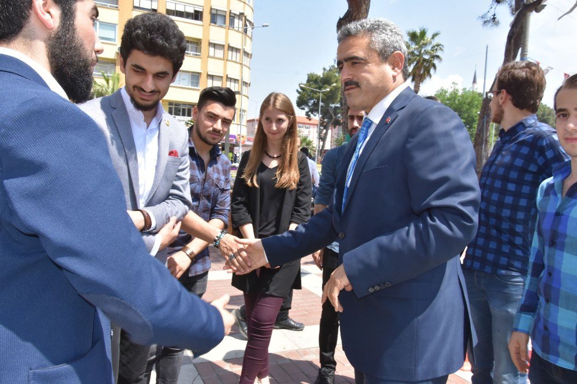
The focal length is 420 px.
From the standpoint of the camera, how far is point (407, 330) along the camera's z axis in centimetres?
180

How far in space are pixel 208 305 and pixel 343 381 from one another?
2.77 metres

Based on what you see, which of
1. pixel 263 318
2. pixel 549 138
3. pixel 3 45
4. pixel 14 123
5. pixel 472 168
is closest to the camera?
pixel 14 123

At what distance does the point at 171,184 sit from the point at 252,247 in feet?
1.99

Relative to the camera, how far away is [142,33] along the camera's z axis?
2.19m

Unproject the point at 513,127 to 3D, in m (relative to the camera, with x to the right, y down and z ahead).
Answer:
(1.54, -0.44, 2.87)

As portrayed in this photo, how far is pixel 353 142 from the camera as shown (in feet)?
8.45

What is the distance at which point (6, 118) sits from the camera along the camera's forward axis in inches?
35.1

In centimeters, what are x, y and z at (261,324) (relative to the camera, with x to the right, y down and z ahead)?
(-21, 102, 322)

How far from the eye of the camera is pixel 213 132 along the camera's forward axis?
3.23 metres

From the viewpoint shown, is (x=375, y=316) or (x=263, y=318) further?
(x=263, y=318)

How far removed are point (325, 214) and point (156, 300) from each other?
59.0 inches

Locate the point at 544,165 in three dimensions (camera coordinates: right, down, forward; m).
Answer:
(1.61, -0.17, 2.62)

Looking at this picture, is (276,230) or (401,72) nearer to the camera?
(401,72)

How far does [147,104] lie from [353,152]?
115cm

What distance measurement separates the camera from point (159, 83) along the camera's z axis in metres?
2.30

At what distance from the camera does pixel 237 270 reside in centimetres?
273

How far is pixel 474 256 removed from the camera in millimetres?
2785

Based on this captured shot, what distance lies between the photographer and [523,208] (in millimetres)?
2635

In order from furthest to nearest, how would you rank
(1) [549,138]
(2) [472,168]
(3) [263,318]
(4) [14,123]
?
(3) [263,318]
(1) [549,138]
(2) [472,168]
(4) [14,123]

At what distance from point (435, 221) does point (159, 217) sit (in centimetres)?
134

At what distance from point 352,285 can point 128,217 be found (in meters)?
1.04

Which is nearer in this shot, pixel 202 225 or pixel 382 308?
pixel 382 308
